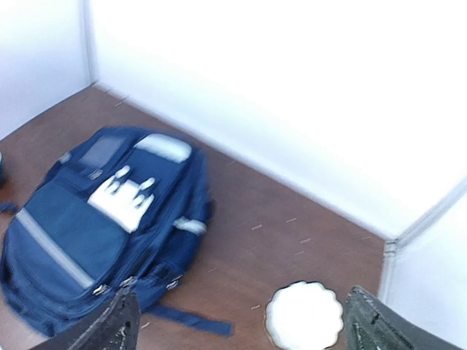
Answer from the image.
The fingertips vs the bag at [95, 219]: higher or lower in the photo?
lower
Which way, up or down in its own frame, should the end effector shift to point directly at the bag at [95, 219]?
down
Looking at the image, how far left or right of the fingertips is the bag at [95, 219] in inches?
left: 9.0 inches
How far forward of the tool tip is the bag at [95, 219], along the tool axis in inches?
around 8.8 inches
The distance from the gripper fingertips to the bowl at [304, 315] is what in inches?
around 14.0 inches
